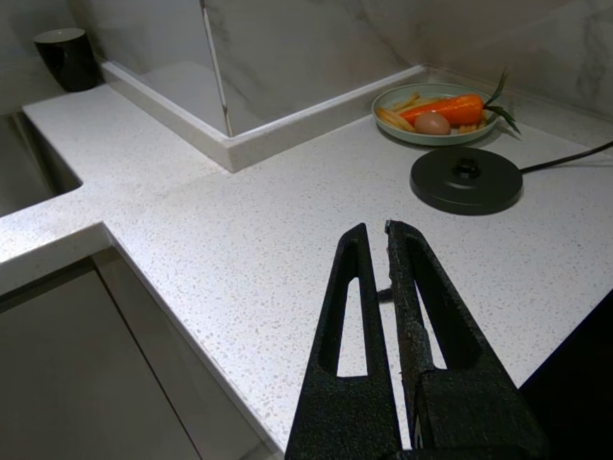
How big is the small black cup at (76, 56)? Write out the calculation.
Actual size ~ 8.1 cm
Opposite edges: (48, 67), (92, 51)
Size in the image = sqrt((92 - 48)**2 + (67 - 51)**2) = 47 px
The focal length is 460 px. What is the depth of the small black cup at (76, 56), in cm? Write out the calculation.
Depth = focal length * actual size / size in the image = 460 * 8.1 / 47 = 79.3 cm
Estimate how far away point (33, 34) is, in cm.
84.9
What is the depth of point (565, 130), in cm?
63.7
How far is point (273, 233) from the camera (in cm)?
50.9
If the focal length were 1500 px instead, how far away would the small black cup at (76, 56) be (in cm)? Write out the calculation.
Depth = focal length * actual size / size in the image = 1500 * 8.1 / 47 = 258.5 cm
